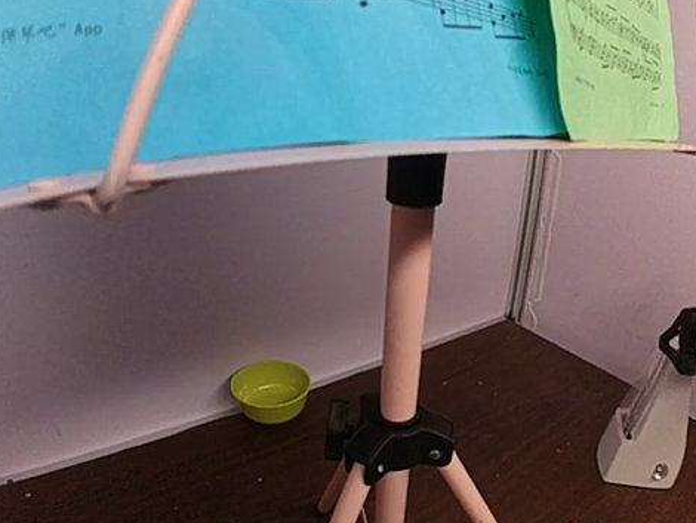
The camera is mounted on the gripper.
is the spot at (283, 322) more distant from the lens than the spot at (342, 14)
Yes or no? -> Yes.
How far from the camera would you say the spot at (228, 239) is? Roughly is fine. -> 65 cm or so.
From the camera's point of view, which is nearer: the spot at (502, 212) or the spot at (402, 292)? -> The nearer one is the spot at (402, 292).
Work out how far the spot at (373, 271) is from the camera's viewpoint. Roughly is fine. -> It's roughly 80 cm from the lens.
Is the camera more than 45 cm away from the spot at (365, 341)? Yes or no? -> Yes.
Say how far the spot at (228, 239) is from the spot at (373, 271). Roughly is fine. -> I'd say 25 cm.
